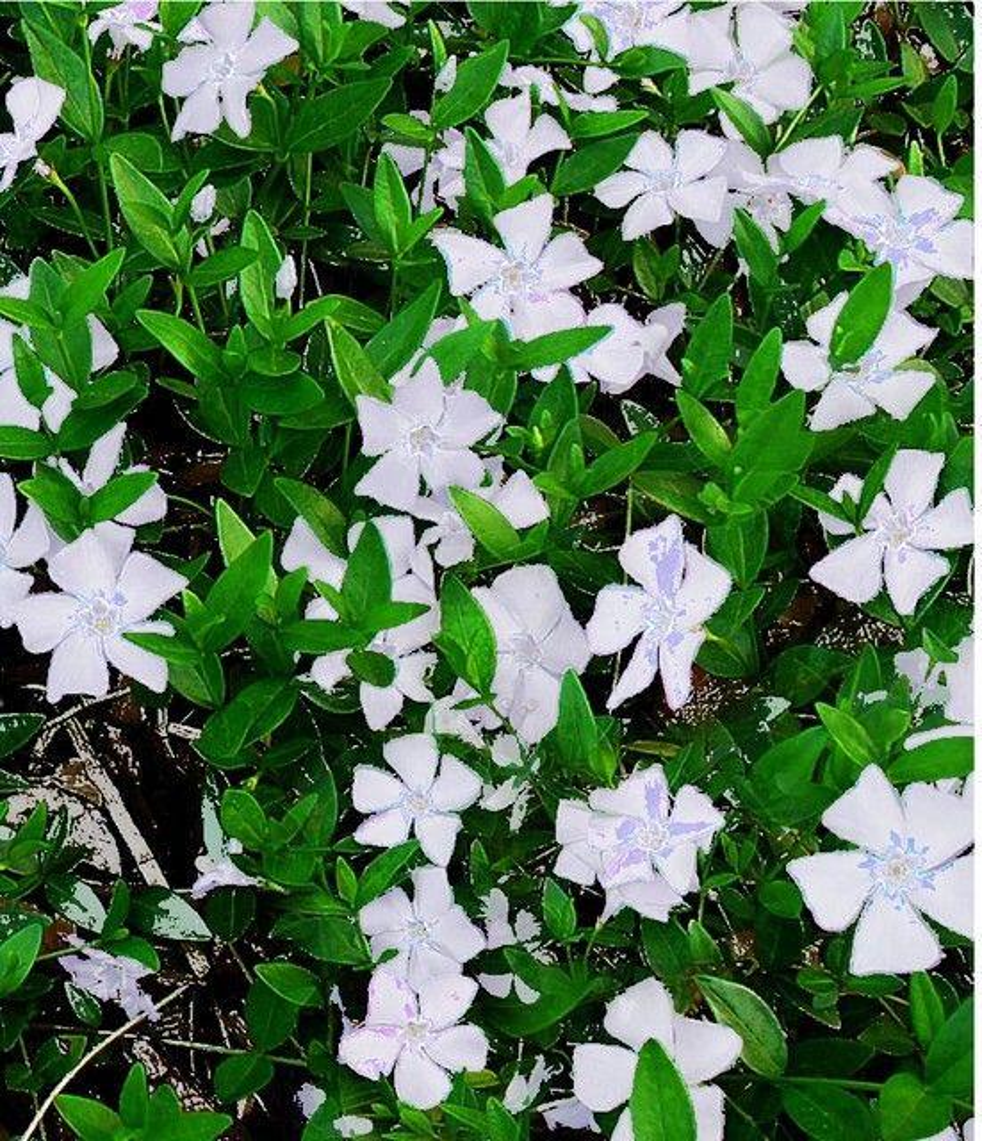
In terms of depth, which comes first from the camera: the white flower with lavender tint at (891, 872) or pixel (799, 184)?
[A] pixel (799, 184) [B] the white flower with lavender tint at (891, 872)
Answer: B
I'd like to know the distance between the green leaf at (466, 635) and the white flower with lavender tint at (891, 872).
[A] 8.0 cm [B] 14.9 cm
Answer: A
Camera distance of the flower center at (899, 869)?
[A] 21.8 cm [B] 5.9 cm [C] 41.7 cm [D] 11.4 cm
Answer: C
